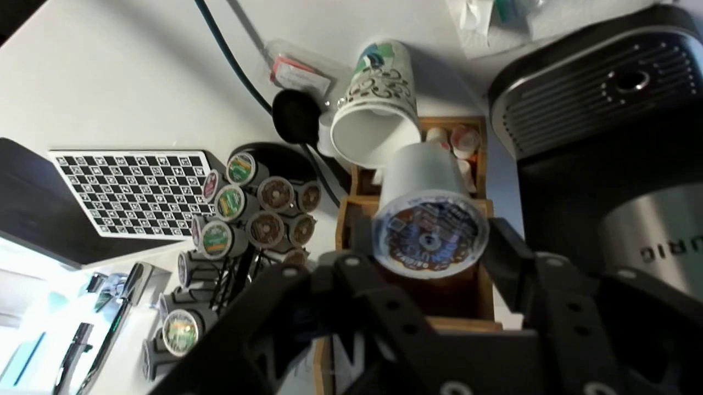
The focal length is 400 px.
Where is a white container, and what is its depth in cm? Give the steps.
Location: (430, 224)
Endpoints: (379, 205), (485, 218)
Size in pixels = √((485 - 379)² + (218 - 205)²) = 107 px
Actual size ≈ 4.2 cm
Distance = focal length × actual size / size in pixels = 400 × 4.2 / 107 = 15.7 cm
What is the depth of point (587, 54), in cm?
37.9
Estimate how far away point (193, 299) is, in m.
0.478
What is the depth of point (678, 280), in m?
0.251
